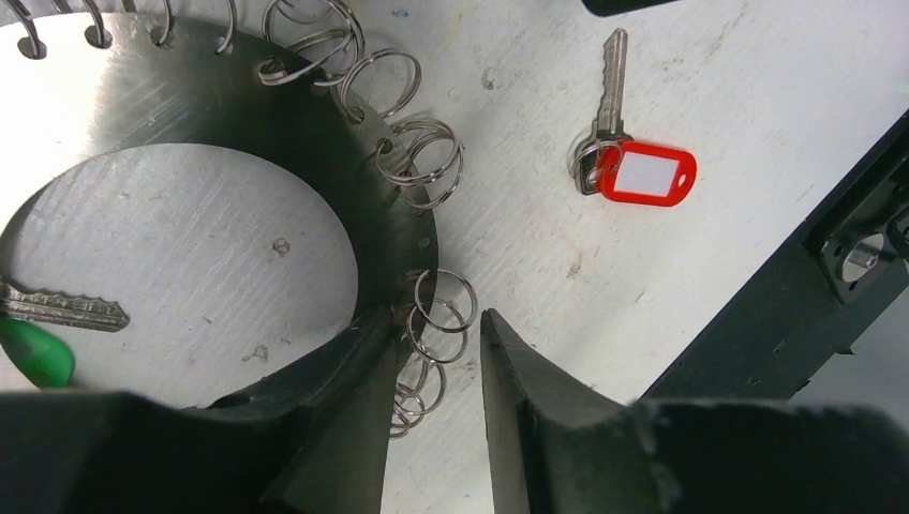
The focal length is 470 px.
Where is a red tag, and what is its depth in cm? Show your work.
Location: (649, 179)
Endpoints: (644, 203), (650, 143)
Apparent size = √((650 − 644)² + (203 − 143)²) = 60 px
Real size ≈ 2.2 cm
Distance from the camera = focal length × real size / apparent size = 470 × 2.2 / 60 = 17.2 cm
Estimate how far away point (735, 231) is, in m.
0.210
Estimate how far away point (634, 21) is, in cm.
14.4
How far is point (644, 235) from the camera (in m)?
0.188
